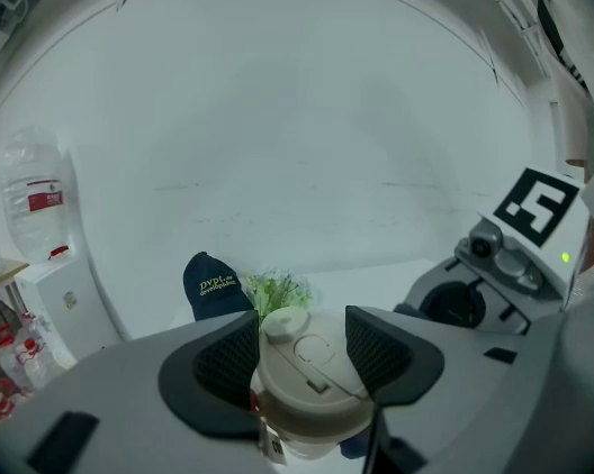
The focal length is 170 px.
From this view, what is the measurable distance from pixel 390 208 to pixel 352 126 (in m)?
0.329

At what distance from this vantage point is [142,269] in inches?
20.42

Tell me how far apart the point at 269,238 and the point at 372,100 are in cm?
61.6

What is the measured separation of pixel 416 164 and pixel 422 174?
0.051m

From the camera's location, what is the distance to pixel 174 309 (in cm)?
58.6

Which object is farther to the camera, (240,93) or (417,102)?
(417,102)

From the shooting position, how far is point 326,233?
0.582m

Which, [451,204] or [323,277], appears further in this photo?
[451,204]

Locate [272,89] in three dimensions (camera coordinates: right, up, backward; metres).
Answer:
(-0.077, 0.466, -0.425)

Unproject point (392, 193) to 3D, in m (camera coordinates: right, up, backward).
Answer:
(0.356, 0.161, -0.573)

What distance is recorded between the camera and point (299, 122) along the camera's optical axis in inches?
18.43

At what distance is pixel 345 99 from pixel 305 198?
1.223 feet

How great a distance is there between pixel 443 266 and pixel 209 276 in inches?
16.20

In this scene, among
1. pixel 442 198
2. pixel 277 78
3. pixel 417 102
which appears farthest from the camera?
pixel 442 198

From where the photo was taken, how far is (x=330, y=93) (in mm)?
449

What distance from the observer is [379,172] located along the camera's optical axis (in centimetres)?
54.4

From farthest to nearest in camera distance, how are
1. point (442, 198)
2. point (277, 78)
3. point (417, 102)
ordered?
point (442, 198) → point (417, 102) → point (277, 78)

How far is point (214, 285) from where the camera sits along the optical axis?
1.134 feet

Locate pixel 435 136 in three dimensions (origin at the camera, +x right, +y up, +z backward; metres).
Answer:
(0.593, 0.424, -0.530)

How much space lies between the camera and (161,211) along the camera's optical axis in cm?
48.3

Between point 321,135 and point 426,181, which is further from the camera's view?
point 426,181

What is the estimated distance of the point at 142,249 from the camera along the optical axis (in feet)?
1.646

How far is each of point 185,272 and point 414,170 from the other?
850 millimetres
